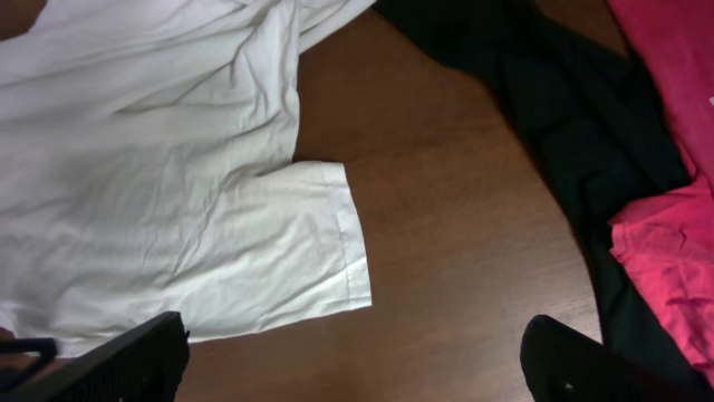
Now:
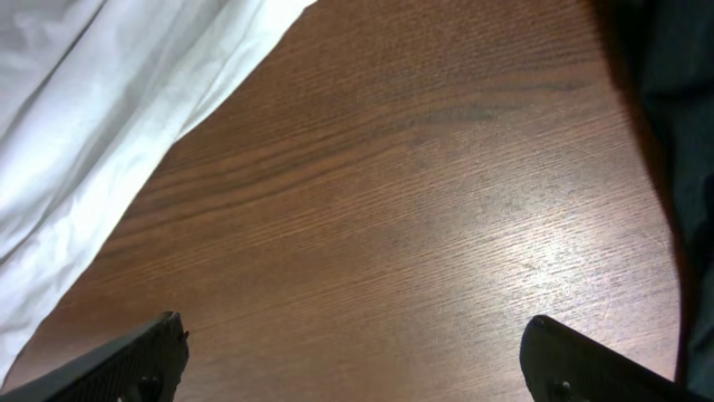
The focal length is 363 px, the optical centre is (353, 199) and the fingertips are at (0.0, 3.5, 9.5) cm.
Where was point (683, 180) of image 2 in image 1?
[560, 180]
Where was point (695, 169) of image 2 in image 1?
[564, 173]
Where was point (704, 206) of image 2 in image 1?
[578, 198]
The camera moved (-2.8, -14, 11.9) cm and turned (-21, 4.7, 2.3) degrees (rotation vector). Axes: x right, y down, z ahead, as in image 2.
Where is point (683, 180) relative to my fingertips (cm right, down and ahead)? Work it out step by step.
Same point in image 1: (560, 180)
Lens distortion: small
Without the rotation = (560, 180) rotated by (21, -4.7, -2.3) degrees = (536, 33)
Shift in x = 536 − 683 = -147 px
Pixels from centre = 536 − 353 = 183 px
Depth = (focal length × move right − pixels from centre × move ahead) ÷ shift = (363 × (-2.8) − 183 × 11.9) ÷ (-147) = (-1016.4 − 2177.7) ÷ (-147) = -3194.1 ÷ (-147) = 21.7 cm
Right of the camera ≈ 20.0 cm
Down from the camera ≈ -1.2 cm
Offset = (right, down, depth) − fingertips = (20.0, -1.2, 21.7) − (0.0, 3.5, 9.5) = (20.0, -4.7, 12.2) cm
Between the fingers? no
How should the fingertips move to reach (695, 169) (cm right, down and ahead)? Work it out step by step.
Same point in image 1: (564, 173)
Lens distortion: small
Without the rotation = (564, 173) rotated by (21, -4.7, -2.3) degrees = (541, 25)
Shift in x = 541 − 695 = -154 px
Pixels from centre = 541 − 353 = 188 px
Depth = (focal length × move right − pixels from centre × move ahead) ÷ shift = (363 × (-2.8) − 188 × 11.9) ÷ (-154) = (-1016.4 − 2237.2) ÷ (-154) = -3253.6 ÷ (-154) = 21.1 cm
Right of the camera ≈ 20.1 cm
Down from the camera ≈ -1.8 cm
Offset = (right, down, depth) − fingertips = (20.1, -1.8, 21.1) − (0.0, 3.5, 9.5) = (20.1, -5.3, 11.6) cm
Between the fingers? no
